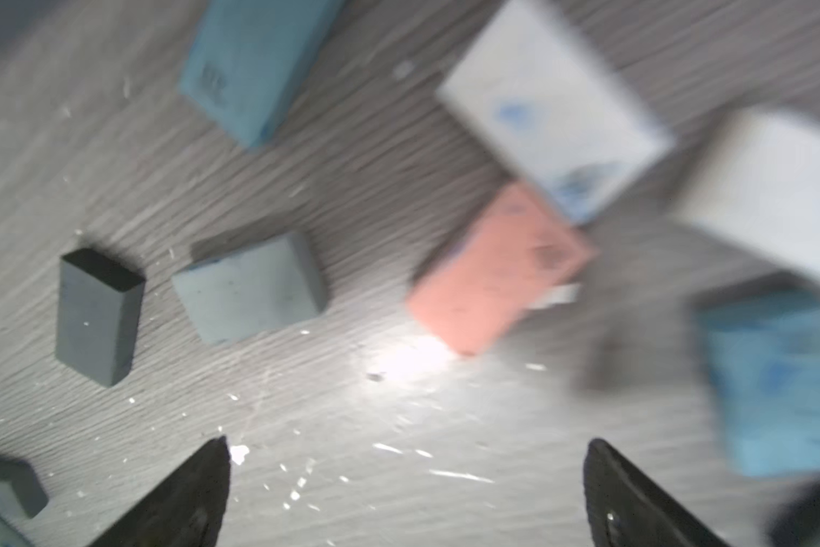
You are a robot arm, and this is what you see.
Query: With pixel x growing to the right, is the x of the white eraser @ x=534, y=91 minus the x of the dark grey eraser @ x=101, y=290 negative or positive?
Result: positive
Query: If the robot kept only the left half of the image, would the dark grey eraser @ x=101, y=290 still be visible?
Result: yes
